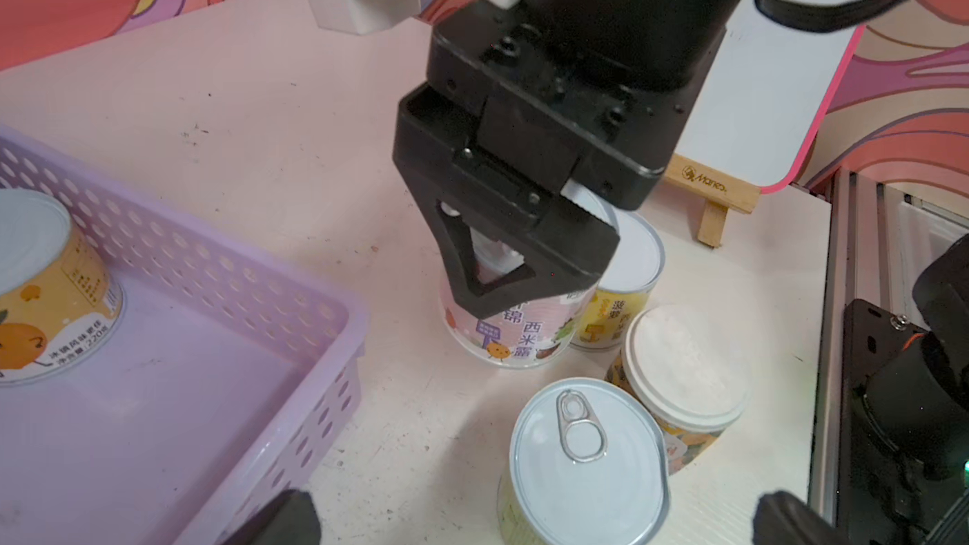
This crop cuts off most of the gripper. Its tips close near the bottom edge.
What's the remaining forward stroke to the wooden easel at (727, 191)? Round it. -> about 28 centimeters
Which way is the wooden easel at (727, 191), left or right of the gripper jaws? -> right
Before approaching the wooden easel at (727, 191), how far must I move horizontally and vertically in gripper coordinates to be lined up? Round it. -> right: 15 centimeters, then down: 4 centimeters
